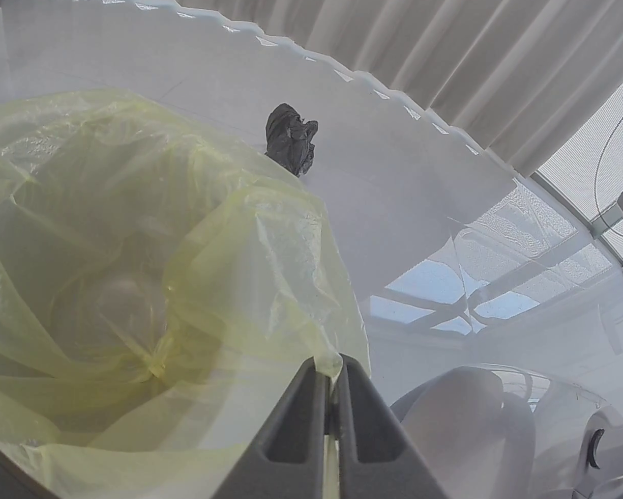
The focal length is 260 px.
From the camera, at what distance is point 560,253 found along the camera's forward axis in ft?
3.218

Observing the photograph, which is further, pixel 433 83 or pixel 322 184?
pixel 433 83

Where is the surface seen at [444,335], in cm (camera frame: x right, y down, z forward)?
(25.4, 17.0, 46.5)

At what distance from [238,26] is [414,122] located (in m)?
0.881

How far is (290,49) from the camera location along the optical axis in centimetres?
93.7

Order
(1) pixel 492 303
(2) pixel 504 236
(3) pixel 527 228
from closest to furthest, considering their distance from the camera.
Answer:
(1) pixel 492 303, (2) pixel 504 236, (3) pixel 527 228

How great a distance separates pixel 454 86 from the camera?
0.983m

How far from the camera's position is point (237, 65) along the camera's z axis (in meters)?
0.696

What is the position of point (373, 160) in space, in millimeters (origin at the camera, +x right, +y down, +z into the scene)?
(169, -244, 685)

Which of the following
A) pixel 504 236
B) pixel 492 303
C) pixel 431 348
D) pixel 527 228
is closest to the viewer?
pixel 431 348

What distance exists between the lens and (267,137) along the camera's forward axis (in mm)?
385

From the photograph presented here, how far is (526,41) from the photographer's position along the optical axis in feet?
2.290

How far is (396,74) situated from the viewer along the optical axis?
966 mm

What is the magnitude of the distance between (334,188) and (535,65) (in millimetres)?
1193

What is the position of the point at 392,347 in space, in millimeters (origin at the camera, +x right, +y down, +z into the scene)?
(132, 162, 412)

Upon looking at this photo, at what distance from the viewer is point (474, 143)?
118.5 centimetres

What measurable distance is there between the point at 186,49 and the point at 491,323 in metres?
1.164

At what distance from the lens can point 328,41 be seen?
3.003 feet

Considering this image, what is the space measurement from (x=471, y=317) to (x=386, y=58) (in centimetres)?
107.5

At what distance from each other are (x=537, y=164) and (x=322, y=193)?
139.3 centimetres

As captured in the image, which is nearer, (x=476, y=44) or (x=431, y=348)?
(x=431, y=348)

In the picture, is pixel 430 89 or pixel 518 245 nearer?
pixel 518 245

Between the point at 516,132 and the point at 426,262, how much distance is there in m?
1.149
